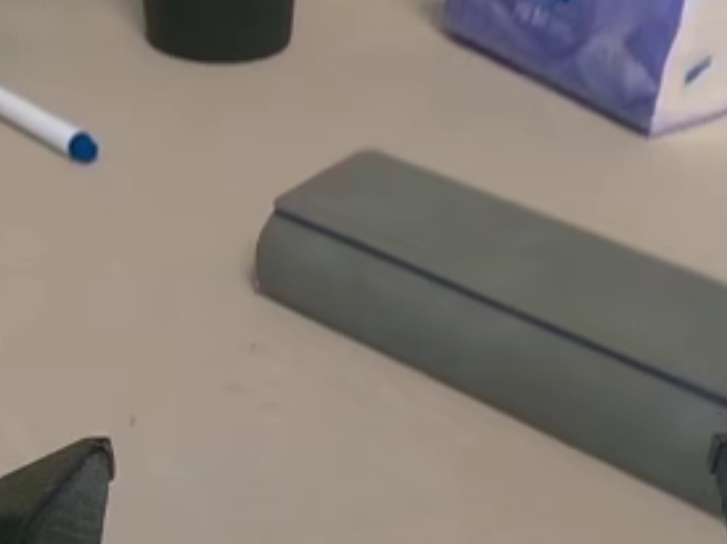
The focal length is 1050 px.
Is the surface at [622, 463] in front of the surface at [170, 172], as seen from the camera? Yes or no? Yes.
Depth estimate for the surface at [683, 437], please. 22.9cm.
How far away from the viewer does the surface at [278, 489] sit? 23.7cm.
The surface at [699, 481] closer than the surface at [376, 223]? Yes or no? Yes.
Please report the distance between the lens and the surface at [537, 526]. 23.2cm.
